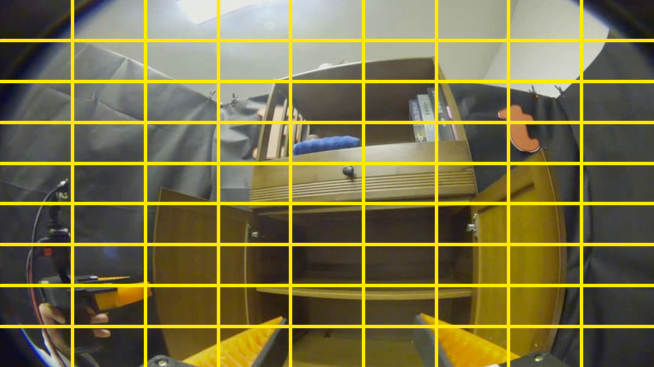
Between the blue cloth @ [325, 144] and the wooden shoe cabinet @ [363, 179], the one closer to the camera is the wooden shoe cabinet.
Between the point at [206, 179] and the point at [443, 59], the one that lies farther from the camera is the point at [443, 59].
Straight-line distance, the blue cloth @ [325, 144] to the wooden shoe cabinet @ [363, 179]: 17.9 cm.
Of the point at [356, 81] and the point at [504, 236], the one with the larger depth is the point at [356, 81].
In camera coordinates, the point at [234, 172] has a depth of 113.2 cm.
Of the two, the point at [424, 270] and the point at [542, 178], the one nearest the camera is the point at [542, 178].
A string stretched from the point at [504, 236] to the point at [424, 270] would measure 55.8 cm.
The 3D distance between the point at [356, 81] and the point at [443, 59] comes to 217.0 cm.
